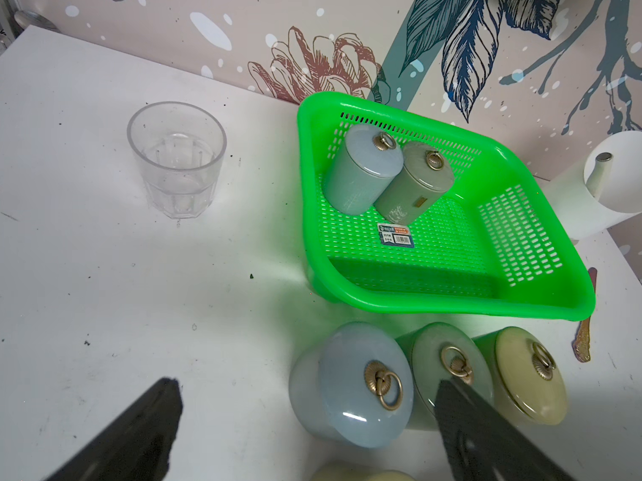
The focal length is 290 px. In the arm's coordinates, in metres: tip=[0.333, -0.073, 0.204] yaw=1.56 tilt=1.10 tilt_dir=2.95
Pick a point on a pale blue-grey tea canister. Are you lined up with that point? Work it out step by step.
Pale blue-grey tea canister: pixel (367, 164)
Going straight down, the gripper lands at: (236, 416)
Offset right in the image ≈ 0.100 m
Offset up in the image ≈ 0.220 m
Image right, in the arm's axes = (cos(yaw), sin(yaw)) = (cos(1.56), sin(1.56)) = (0.011, 1.000)
Image up, in the arm's axes = (-sin(yaw), cos(yaw)) = (-1.000, 0.011)
Move = offset right × image right + offset up × image up = 0.100 × (0.011, 1.000) + 0.220 × (-1.000, 0.011) = (-0.219, 0.102) m
Goal = tip + move = (0.333, -0.073) + (-0.219, 0.102) = (0.114, 0.029) m
Length of the move = √((-0.219)² + 0.102²) = 0.242 m
Lined up (within 0.02 m)? 0.242 ≥ 0.02, so no
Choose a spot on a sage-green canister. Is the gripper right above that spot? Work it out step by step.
Sage-green canister: pixel (423, 180)
Going straight down, the gripper lands at: (236, 416)
Offset right in the image ≈ 0.174 m
Offset up in the image ≈ 0.220 m
Image right, in the arm's axes = (cos(yaw), sin(yaw)) = (cos(1.56), sin(1.56)) = (0.011, 1.000)
Image up, in the arm's axes = (-sin(yaw), cos(yaw)) = (-1.000, 0.011)
Move = offset right × image right + offset up × image up = 0.174 × (0.011, 1.000) + 0.220 × (-1.000, 0.011) = (-0.218, 0.176) m
Goal = tip + move = (0.333, -0.073) + (-0.218, 0.176) = (0.115, 0.103) m
Length of the move = √((-0.218)² + 0.176²) = 0.280 m
Lined up (within 0.02 m)? 0.280 ≥ 0.02, so no
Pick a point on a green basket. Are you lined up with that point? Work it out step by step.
Green basket: pixel (491, 259)
Going straight down, the gripper lands at: (236, 416)
Offset right in the image ≈ 0.350 m
Offset up in the image ≈ 0.193 m
Image right, in the arm's axes = (cos(yaw), sin(yaw)) = (cos(1.56), sin(1.56)) = (0.011, 1.000)
Image up, in the arm's axes = (-sin(yaw), cos(yaw)) = (-1.000, 0.011)
Move = offset right × image right + offset up × image up = 0.350 × (0.011, 1.000) + 0.193 × (-1.000, 0.011) = (-0.189, 0.352) m
Goal = tip + move = (0.333, -0.073) + (-0.189, 0.352) = (0.144, 0.279) m
Length of the move = √((-0.189)² + 0.352²) = 0.400 m
Lined up (within 0.02 m)? 0.400 ≥ 0.02, so no
